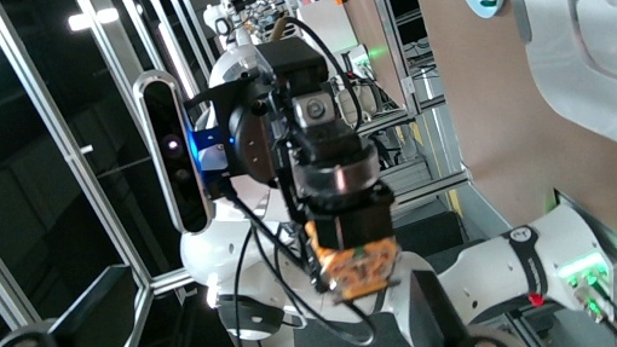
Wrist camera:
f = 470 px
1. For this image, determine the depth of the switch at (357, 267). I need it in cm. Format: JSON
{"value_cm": 21.6}
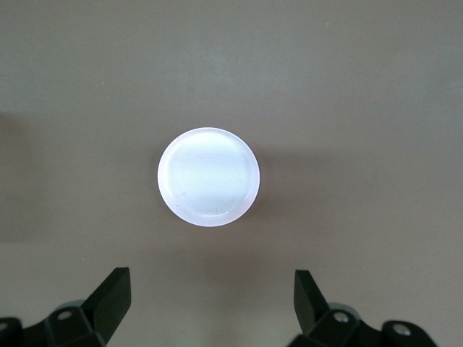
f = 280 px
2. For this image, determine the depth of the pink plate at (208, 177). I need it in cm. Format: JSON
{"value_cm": 52.0}
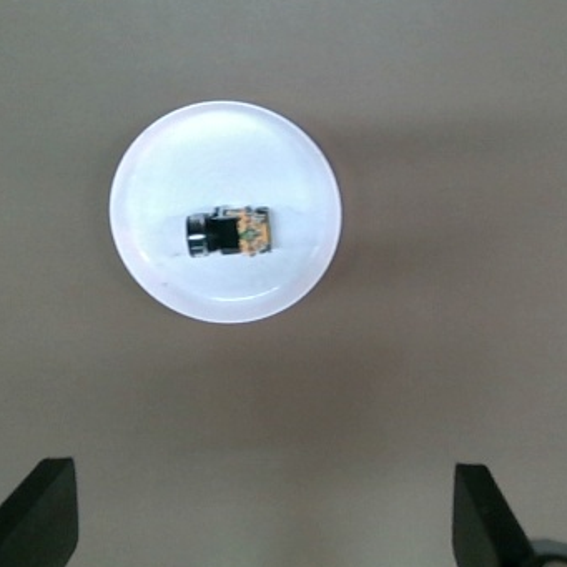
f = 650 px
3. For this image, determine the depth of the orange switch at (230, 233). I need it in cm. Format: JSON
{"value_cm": 50.9}
